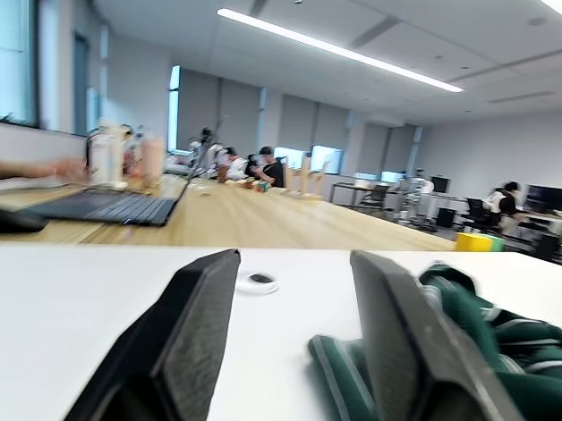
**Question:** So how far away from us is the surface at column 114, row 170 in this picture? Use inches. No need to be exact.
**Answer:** I'd say 32 in.

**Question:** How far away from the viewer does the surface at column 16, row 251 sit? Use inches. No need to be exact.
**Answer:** About 10 in.

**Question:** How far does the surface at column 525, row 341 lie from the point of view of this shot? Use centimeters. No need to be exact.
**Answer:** 19 cm or so.

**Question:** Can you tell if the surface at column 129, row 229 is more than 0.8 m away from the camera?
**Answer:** nope

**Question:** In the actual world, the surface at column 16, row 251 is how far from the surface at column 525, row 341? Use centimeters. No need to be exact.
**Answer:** Roughly 44 cm in a straight line.

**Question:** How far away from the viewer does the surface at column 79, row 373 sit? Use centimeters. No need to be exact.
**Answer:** Estimated at 14 cm.

